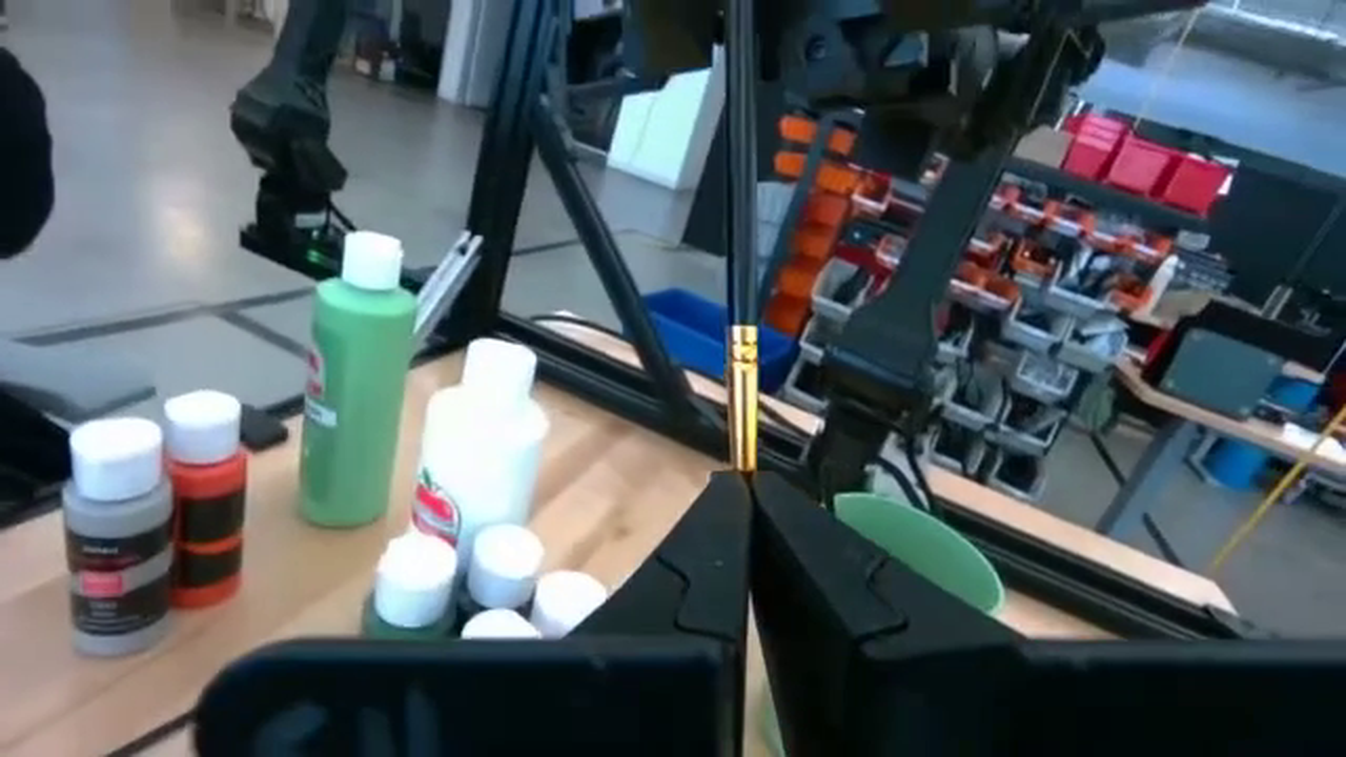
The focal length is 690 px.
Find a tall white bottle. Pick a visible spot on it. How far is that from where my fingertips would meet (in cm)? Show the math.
Where the fingertips would meet: at (742, 500), depth ≈ 10.9 cm
Tall white bottle: at (488, 423), depth ≈ 26.7 cm
Ahead = object depth - fingertip depth = 26.7 - 10.9 = 15.8 cm
Right of the fingertips ≈ -8.4 cm
Down from the fingertips ≈ -0.3 cm
Straight-line distance = √(ahead² + right² + down²) = √(15.8² + (-8.4)² + (-0.3)²) = 17.9 cm
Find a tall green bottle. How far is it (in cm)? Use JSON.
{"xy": [366, 305], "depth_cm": 33.8}
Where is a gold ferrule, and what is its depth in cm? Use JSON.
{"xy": [741, 448], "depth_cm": 11.1}
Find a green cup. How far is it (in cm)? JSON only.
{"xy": [913, 537], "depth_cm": 32.9}
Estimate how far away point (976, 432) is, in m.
2.026
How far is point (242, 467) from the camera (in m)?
0.302
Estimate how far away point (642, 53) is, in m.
0.198
